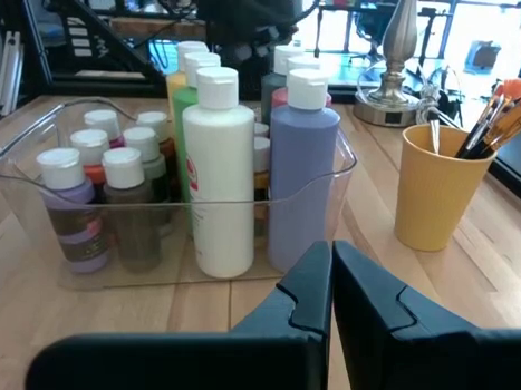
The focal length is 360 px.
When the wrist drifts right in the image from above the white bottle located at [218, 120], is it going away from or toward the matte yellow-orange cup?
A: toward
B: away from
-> A
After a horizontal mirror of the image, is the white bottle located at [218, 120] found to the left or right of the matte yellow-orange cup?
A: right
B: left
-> A
